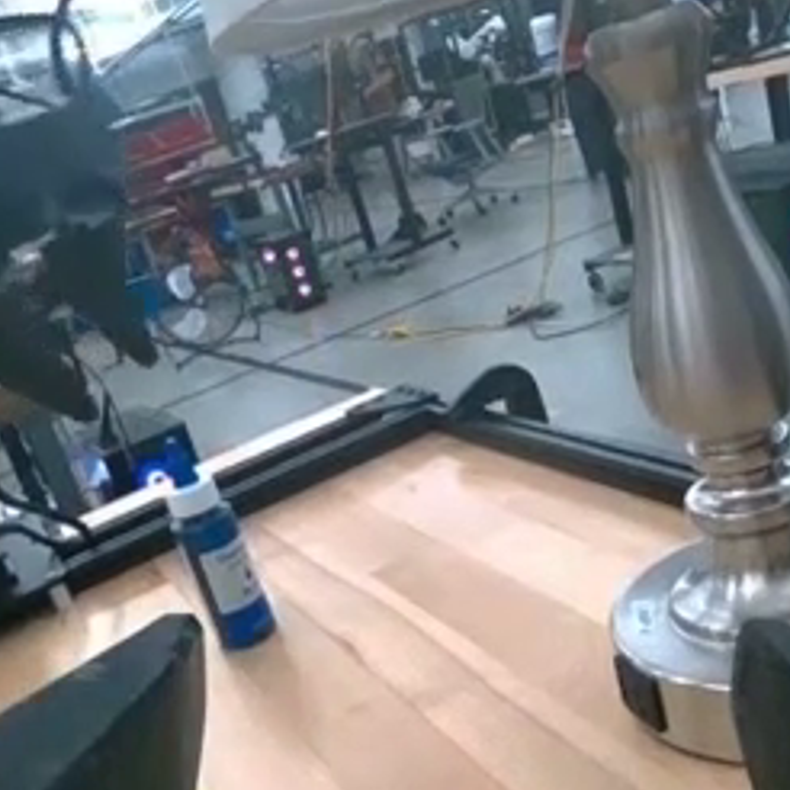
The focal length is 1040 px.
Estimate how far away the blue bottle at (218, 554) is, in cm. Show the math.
True size ~ 9.5 cm
Opposite edges: (189, 487), (256, 643)
Apparent size = sqrt((256 - 189)**2 + (643 - 487)**2) = 170 px
Depth = focal length * true size / apparent size = 1040 * 9.5 / 170 = 58.1 cm
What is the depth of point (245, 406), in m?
3.490
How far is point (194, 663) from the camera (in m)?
0.100
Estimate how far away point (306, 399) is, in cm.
335.4
